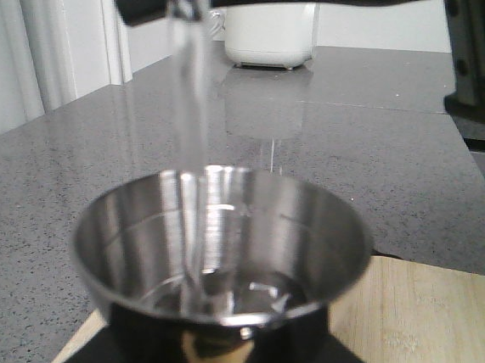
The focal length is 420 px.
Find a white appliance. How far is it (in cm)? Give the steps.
Pixel: (265, 34)
Edge pixels: (225, 36), (314, 36)
Size in the image = 314 - 225 = 89 px
True size ≈ 20.6 cm
Distance from the camera = focal length × true size / size in the image = 420 × 20.6 / 89 = 97.2 cm
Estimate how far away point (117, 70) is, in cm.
85.4
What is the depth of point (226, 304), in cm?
13.2
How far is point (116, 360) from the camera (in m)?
0.067
